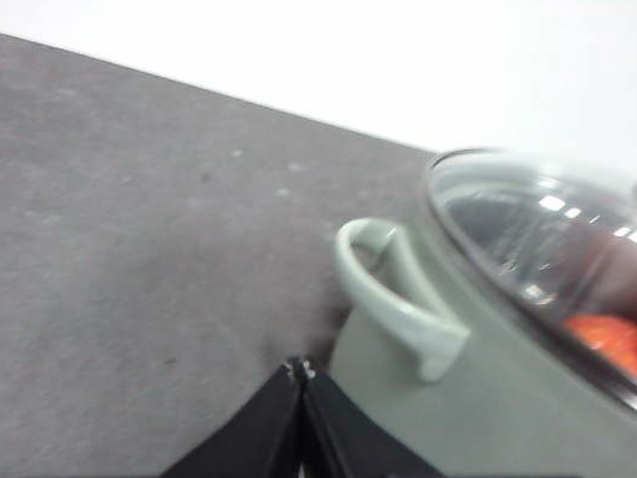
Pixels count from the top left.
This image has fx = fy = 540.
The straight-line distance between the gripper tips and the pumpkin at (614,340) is 22.8 centimeters.
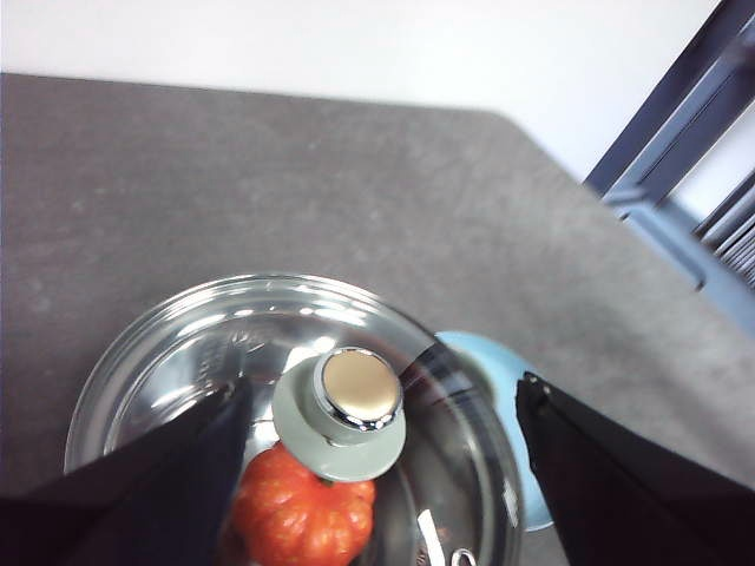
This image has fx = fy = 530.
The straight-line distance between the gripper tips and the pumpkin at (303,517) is 18.1 centimeters.
